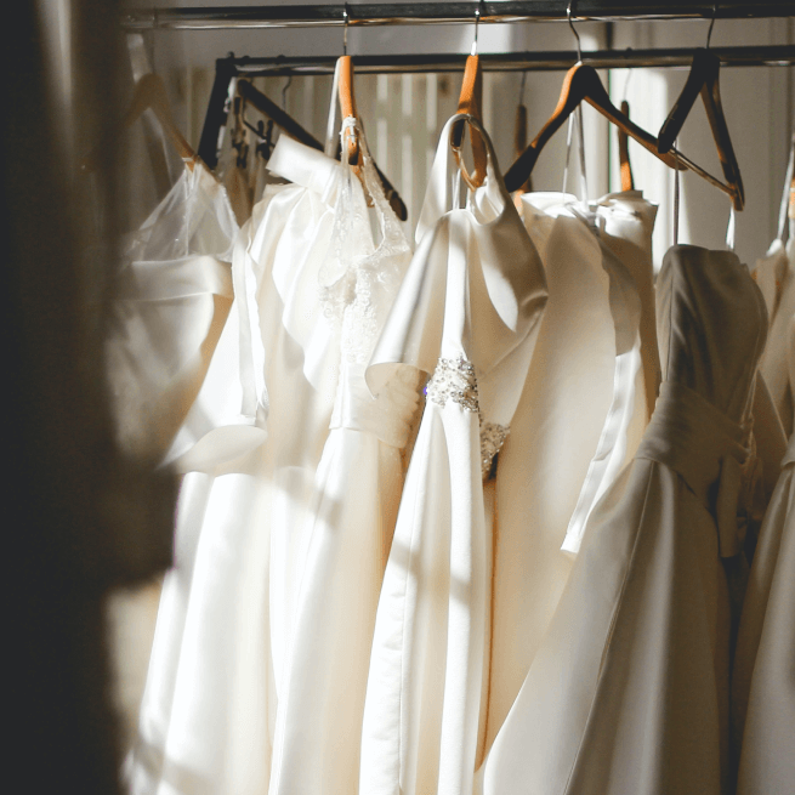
In terms of distance to the camera, which is greater: the wooden hanger at (310, 138) or point (549, 414)? Answer in a sentence.
Of the wooden hanger at (310, 138) and point (549, 414), the more distant from the viewpoint is the wooden hanger at (310, 138).
What distance separates the white wedding dress at (566, 420) from the clothing rack at (615, 56)? Answer in a sentence.
The white wedding dress at (566, 420) and the clothing rack at (615, 56) are 1.9 ft apart.
quick check: point (736, 382) or the clothing rack at (615, 56) closer to cam? Answer in a sentence.
Looking at point (736, 382) and the clothing rack at (615, 56), what sits nearer the lens is point (736, 382).
Distance of the wooden hanger at (310, 138) relative to point (549, 414)? Answer in a sentence.
Going straight from point (549, 414) to the wooden hanger at (310, 138) covers 2.2 ft.
